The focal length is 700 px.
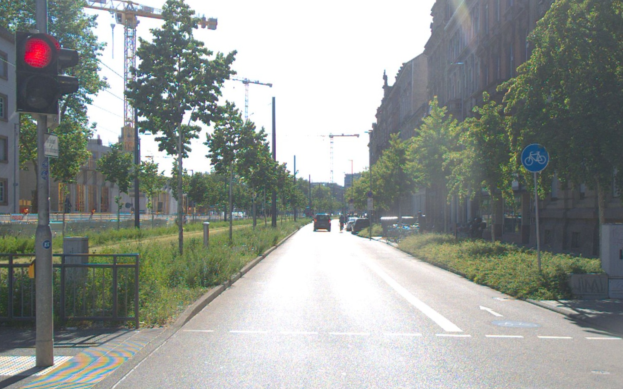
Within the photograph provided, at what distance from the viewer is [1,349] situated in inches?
316

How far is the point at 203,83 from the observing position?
56.4 feet

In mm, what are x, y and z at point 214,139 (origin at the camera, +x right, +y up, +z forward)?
(-3698, 1971, 26681)

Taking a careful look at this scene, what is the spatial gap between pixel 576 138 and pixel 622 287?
3.08 m

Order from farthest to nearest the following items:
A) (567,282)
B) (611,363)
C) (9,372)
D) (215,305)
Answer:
(567,282) > (215,305) > (611,363) > (9,372)

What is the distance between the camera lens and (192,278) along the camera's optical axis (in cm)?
1392

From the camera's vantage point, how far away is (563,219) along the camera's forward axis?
30310 millimetres

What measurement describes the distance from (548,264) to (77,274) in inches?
414

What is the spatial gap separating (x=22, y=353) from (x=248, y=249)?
1786cm

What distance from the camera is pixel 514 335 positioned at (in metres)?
9.43

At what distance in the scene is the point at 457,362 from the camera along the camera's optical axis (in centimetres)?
758

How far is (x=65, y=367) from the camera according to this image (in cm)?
691

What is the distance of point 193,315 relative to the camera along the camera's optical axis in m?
10.6

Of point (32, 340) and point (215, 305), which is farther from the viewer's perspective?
point (215, 305)

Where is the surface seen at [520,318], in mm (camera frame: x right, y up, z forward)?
(3357, -1905, 11050)

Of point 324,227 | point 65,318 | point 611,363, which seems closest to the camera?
point 611,363

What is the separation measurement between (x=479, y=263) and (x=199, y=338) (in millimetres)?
12432

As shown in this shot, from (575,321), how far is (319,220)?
63523mm

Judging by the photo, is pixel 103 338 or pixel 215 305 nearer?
pixel 103 338

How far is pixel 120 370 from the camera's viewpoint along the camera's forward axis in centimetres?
696

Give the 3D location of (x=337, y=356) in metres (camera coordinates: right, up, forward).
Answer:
(0.29, -1.73, 7.76)

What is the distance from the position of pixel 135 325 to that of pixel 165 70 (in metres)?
7.76

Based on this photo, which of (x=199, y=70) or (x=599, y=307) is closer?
(x=599, y=307)
